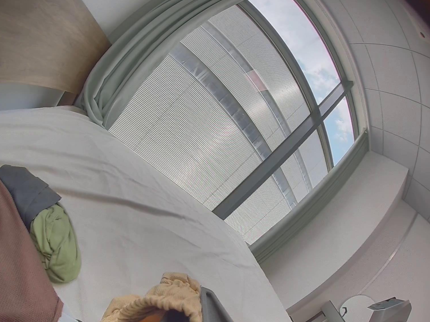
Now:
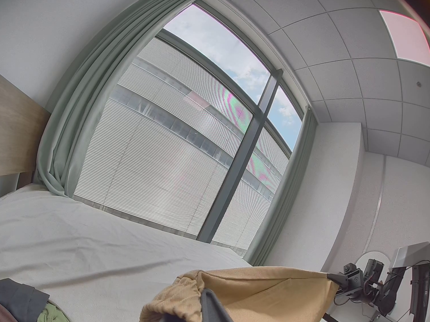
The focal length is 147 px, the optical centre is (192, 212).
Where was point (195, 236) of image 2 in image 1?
[209, 210]
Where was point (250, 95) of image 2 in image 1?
[314, 93]
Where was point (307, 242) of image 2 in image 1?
[313, 259]
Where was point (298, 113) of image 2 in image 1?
[353, 132]
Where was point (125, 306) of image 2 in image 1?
[132, 237]
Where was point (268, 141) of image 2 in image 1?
[313, 147]
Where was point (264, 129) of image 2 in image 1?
[315, 132]
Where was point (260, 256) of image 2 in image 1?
[264, 253]
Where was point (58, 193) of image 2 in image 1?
[96, 122]
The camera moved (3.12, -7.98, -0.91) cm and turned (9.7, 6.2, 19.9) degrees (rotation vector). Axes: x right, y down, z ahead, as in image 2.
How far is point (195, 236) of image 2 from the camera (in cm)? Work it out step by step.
Match in image 1: (209, 210)
Lens distortion: small
Corrected for the turn = (209, 210) rotated by (-9.7, -6.2, -19.9) degrees = (196, 232)
Shift in y = 232 - 236 = -4 px, too small to triangulate
Depth by eye ≈ 158.6 cm
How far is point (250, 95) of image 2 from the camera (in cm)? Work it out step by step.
Match in image 1: (314, 93)
Lens distortion: too large to triangulate
Depth by eye ≈ 135.0 cm
